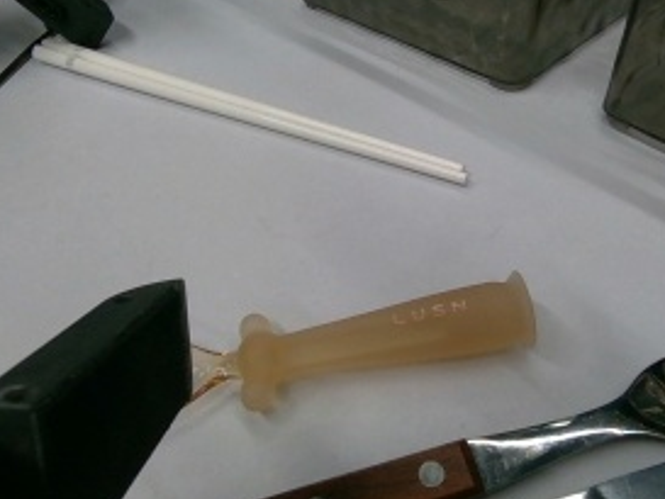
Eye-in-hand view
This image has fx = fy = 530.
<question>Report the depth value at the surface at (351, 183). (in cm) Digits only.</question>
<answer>19.6</answer>
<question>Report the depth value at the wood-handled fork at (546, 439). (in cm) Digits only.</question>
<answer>12.2</answer>
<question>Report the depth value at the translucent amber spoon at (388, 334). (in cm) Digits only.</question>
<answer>13.7</answer>
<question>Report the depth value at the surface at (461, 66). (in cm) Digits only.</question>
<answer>23.3</answer>
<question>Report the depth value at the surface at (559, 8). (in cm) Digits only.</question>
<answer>20.2</answer>
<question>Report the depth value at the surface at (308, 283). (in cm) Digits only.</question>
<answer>16.8</answer>
